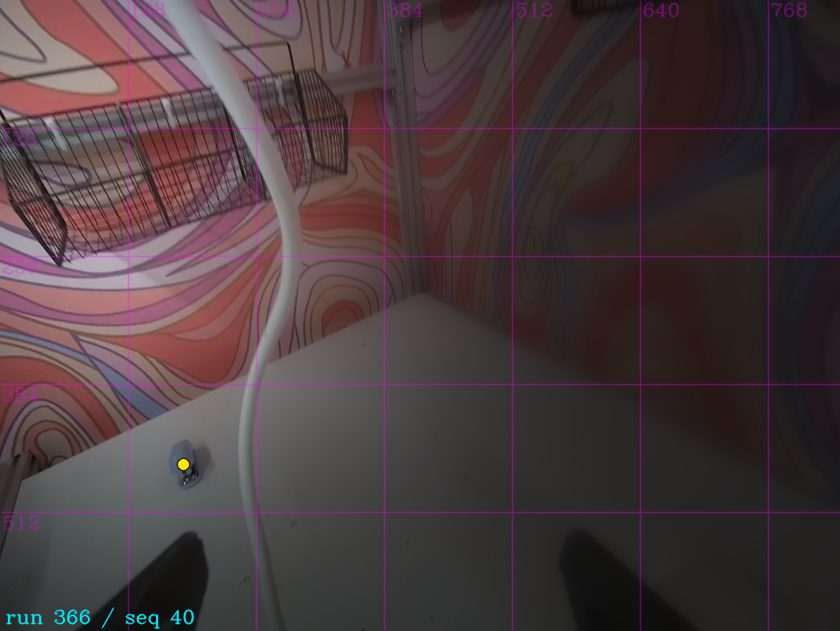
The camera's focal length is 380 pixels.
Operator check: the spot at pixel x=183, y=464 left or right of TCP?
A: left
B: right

A

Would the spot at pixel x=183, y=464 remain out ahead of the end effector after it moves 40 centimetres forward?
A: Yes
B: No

B

